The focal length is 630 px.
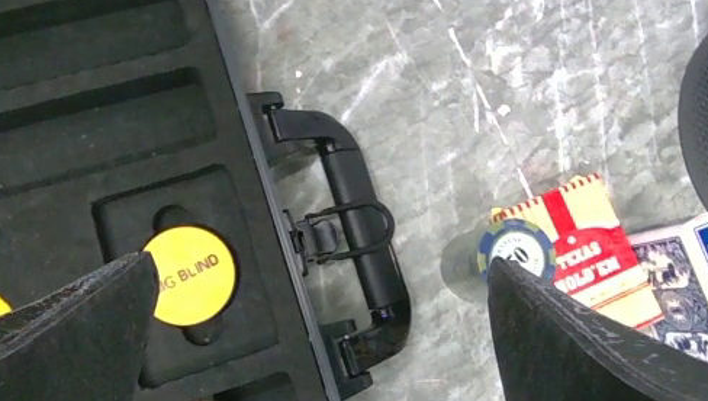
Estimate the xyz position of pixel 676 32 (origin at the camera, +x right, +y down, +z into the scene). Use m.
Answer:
(0.215, -0.112, 0.417)

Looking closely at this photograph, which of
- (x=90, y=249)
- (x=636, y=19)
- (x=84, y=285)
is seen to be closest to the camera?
(x=84, y=285)

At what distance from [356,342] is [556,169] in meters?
0.17

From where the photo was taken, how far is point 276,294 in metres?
0.30

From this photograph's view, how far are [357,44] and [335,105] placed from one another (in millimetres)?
42

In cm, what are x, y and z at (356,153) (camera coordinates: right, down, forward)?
(0.1, -2.7, 35.3)

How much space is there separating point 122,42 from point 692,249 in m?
0.34

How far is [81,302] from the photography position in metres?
0.11

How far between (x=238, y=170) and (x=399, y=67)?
0.439 ft

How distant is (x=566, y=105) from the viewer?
1.297 ft

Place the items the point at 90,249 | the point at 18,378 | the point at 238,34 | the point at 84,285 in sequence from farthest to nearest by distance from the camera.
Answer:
the point at 238,34, the point at 90,249, the point at 84,285, the point at 18,378

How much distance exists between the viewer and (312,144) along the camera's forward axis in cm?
34.4

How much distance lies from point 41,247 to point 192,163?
79mm

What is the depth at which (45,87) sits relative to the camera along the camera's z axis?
0.30 m

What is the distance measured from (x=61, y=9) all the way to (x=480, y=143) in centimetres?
24.5

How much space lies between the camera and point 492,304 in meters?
0.14

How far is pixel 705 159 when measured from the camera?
0.40 metres

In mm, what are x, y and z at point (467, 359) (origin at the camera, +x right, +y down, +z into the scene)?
(65, 90, 357)

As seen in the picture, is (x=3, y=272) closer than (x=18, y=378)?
No

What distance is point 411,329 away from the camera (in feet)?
1.17

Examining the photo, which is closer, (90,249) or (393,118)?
(90,249)

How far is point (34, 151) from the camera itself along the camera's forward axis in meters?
0.31

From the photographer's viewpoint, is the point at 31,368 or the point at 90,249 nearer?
the point at 31,368
